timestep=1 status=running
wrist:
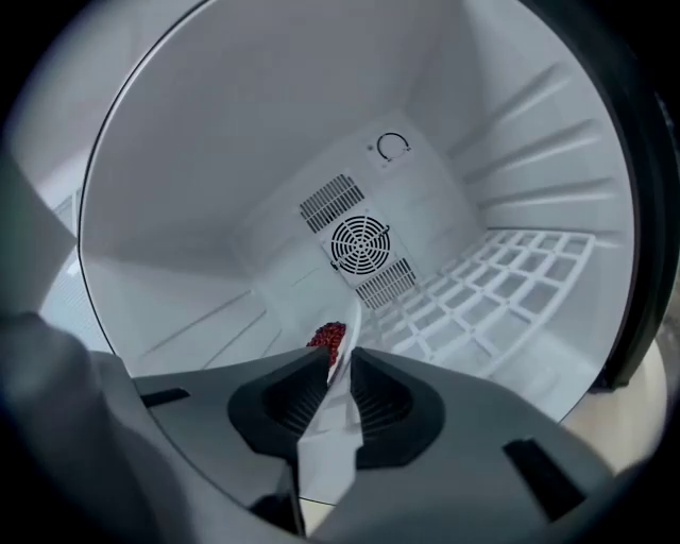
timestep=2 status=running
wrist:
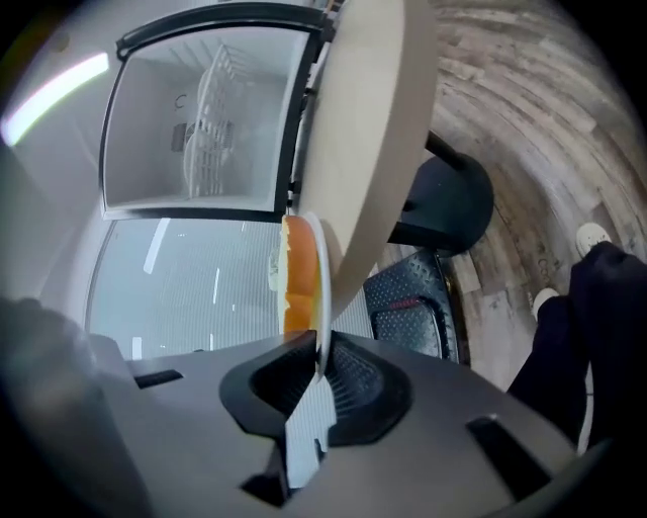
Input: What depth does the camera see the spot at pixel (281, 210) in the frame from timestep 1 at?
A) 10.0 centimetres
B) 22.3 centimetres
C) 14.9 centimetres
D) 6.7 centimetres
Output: B
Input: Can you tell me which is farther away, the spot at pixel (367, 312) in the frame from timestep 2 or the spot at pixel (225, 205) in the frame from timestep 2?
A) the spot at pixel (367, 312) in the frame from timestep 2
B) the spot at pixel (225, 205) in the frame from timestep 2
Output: A
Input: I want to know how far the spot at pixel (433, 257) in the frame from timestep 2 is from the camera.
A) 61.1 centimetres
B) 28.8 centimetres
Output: A
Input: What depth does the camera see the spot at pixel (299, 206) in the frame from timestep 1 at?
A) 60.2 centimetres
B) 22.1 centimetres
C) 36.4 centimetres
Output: B
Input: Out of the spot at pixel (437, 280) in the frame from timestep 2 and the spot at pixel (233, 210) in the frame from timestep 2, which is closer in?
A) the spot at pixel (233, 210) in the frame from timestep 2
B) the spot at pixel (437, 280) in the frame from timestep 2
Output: A
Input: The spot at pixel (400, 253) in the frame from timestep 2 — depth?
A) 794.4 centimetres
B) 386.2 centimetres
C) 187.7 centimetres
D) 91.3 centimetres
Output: D
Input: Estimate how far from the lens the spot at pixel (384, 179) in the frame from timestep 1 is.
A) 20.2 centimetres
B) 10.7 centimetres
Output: A
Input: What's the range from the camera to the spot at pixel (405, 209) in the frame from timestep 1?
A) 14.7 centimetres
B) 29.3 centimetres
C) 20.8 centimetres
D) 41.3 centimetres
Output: C
